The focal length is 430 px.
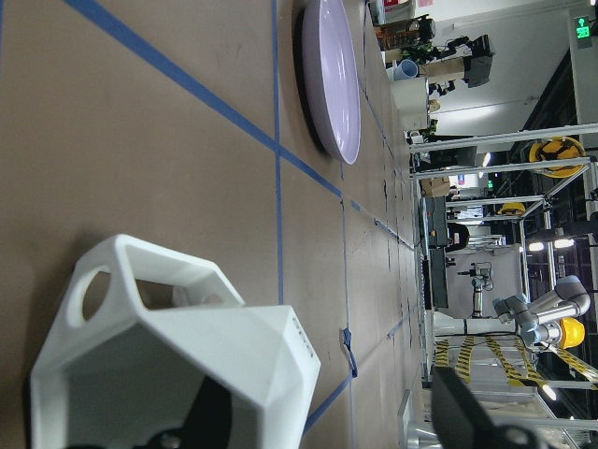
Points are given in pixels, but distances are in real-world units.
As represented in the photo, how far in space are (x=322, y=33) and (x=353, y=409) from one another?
0.472m

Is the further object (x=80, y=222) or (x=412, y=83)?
(x=412, y=83)

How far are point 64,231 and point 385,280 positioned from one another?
0.847m

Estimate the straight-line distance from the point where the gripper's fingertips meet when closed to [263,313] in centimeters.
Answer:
4.2

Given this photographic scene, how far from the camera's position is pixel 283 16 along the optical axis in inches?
15.48

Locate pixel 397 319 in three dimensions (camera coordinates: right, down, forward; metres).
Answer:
(0.250, 0.253, 1.144)

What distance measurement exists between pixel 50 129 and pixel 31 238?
0.038 metres

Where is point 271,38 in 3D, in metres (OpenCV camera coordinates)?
(-0.026, -0.153, 0.358)

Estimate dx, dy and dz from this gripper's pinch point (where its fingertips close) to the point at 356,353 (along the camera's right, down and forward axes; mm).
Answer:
(64, 124, 450)

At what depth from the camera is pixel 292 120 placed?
0.400 meters

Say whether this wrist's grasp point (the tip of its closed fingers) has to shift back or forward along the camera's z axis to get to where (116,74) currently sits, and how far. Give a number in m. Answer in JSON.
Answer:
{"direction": "forward", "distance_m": 0.020}

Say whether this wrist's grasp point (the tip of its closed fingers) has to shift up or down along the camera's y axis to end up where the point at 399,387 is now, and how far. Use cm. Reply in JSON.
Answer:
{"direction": "down", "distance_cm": 34.8}

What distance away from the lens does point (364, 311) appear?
2.253 feet

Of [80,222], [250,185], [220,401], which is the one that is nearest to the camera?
[220,401]

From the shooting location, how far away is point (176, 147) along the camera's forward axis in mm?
219

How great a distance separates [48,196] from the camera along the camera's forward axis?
0.145 meters

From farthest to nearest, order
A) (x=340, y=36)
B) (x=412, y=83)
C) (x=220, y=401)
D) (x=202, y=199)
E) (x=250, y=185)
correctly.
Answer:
(x=412, y=83)
(x=340, y=36)
(x=250, y=185)
(x=202, y=199)
(x=220, y=401)

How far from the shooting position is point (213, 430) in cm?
11.6

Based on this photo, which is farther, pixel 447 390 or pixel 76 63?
pixel 76 63

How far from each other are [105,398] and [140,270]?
5.1 cm

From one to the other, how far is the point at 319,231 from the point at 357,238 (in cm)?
22.2

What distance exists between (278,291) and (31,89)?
23.3 centimetres

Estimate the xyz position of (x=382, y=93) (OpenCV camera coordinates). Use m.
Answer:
(0.207, -0.340, 1.124)

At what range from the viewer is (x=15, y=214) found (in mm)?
134

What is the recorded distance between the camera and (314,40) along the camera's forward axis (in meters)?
0.411

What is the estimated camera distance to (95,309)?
0.158 metres
